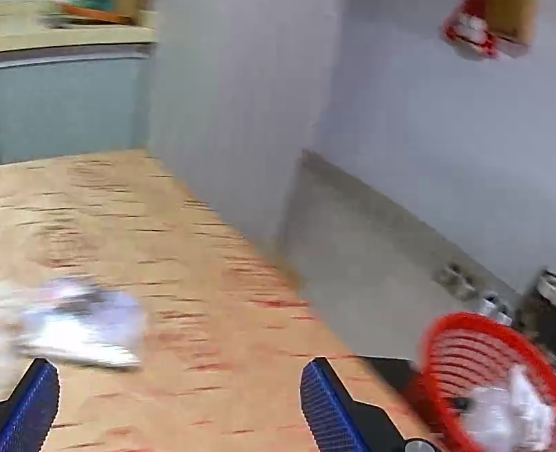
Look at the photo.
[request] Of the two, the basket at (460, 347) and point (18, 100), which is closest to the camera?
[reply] the basket at (460, 347)
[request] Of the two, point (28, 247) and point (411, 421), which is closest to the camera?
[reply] point (411, 421)
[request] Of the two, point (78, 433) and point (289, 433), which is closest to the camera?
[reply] point (78, 433)
